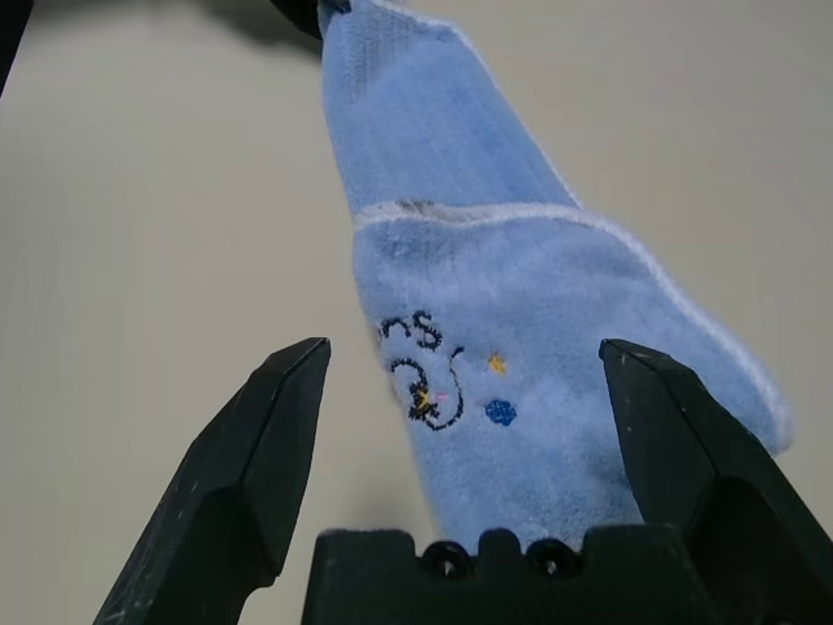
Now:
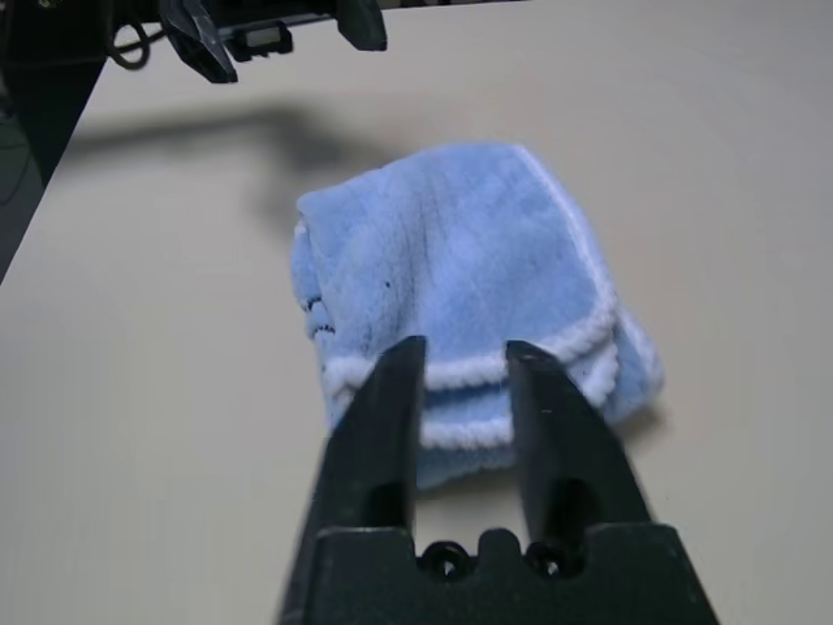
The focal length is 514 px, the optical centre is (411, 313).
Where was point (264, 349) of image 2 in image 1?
[276, 302]
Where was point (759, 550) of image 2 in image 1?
hidden
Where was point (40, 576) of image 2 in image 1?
[57, 537]
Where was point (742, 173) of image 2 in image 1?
[764, 138]
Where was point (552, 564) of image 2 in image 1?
on the gripper
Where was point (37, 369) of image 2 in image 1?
[25, 310]
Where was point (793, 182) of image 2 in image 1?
[813, 152]
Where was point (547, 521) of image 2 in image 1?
on the gripper
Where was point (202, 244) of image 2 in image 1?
[199, 174]
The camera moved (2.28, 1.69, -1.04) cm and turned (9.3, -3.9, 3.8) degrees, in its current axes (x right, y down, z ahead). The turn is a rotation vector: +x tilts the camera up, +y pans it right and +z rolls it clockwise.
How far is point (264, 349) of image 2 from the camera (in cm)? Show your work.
Same point in image 1: (276, 302)
Lens distortion: small
With the camera's turn undone = (276, 302) rotated by (-9.3, 3.9, -3.8) degrees = (314, 393)
Disparity in x = 314 - 264 = 50 px
Pixels from centre = 314 - 411 = -97 px
Depth = (focal length × move right - pixels from centre × move ahead) / disparity = (514 × 2.28 - (-97) × (-1.04)) / 50 = (1171.92 - 100.88) / 50 = 1071.04 / 50 = 21.4 cm
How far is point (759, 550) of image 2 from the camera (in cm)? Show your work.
Same point in image 1: hidden, so can't triangulate
Depth by eye ≈ 15.6 cm
